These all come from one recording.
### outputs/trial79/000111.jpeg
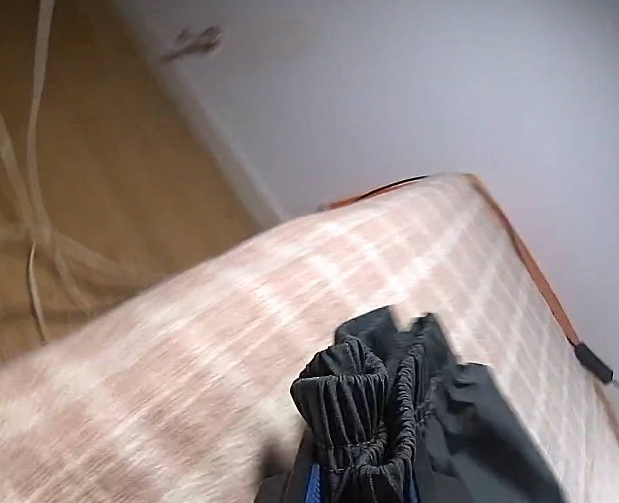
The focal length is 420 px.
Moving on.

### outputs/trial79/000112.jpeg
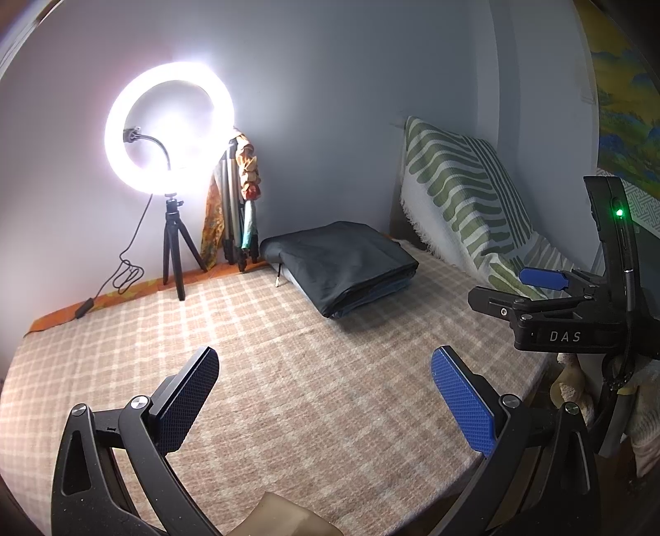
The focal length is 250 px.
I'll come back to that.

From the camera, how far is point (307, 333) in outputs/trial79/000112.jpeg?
Roughly 40.7cm.

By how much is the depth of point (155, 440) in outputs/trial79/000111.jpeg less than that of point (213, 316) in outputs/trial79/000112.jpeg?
32.9cm.

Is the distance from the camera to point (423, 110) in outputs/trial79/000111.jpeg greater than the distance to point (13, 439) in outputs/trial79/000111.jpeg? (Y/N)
Y.

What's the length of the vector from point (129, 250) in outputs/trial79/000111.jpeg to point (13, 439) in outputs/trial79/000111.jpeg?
Roughly 50.5cm.

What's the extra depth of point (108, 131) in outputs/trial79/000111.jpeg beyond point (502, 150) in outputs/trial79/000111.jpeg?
Roughly 10.9cm.

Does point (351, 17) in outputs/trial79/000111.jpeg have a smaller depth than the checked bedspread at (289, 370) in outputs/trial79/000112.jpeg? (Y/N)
N.

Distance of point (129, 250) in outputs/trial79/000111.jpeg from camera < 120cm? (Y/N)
Y.

